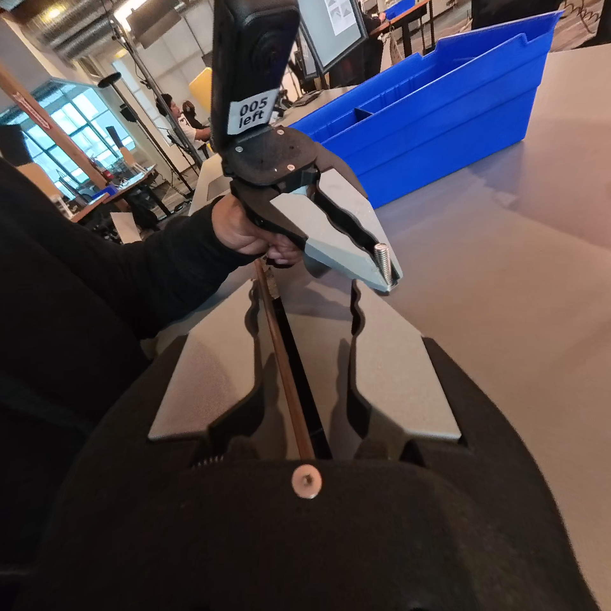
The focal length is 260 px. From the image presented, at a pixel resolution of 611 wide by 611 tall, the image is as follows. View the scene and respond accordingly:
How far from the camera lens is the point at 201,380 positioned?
0.245 ft

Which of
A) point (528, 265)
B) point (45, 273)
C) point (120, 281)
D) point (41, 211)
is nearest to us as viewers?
point (528, 265)

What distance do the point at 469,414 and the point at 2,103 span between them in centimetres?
660.3

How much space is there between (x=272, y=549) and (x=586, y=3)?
16.480 ft

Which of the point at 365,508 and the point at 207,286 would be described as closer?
the point at 365,508

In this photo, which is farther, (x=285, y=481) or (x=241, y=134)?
(x=241, y=134)

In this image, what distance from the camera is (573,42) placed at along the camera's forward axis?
2.22 m

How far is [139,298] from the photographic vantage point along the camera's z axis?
1.069 feet

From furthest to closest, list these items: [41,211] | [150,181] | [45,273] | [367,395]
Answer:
1. [150,181]
2. [41,211]
3. [45,273]
4. [367,395]

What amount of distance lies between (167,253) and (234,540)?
12.31 inches

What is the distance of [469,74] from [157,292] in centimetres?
40.3

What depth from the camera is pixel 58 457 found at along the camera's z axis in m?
0.19

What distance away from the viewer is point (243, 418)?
0.07m

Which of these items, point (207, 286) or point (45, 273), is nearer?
point (45, 273)

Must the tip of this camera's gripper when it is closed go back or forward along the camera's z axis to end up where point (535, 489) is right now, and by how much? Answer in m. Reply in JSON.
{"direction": "back", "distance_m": 0.100}

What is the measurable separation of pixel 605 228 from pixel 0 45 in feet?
21.25

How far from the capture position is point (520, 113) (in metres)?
0.28

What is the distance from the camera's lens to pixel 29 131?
426.7cm

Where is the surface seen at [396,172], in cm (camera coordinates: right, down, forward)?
(10.6, -15.5, 29.9)

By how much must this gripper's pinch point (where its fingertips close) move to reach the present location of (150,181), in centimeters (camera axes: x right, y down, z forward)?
(-241.7, -192.5, 385.0)

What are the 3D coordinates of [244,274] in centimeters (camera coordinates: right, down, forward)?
(-8.7, -4.4, 36.7)

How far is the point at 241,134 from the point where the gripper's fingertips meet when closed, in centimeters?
13.5

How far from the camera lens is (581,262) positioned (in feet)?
0.57

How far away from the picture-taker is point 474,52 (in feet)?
1.05

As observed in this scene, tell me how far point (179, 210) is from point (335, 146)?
4916 mm

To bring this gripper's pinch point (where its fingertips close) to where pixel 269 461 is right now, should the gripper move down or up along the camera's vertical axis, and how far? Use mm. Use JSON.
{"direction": "down", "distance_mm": 47}

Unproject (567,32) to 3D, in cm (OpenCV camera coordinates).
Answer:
(246.4, -256.9, 241.0)
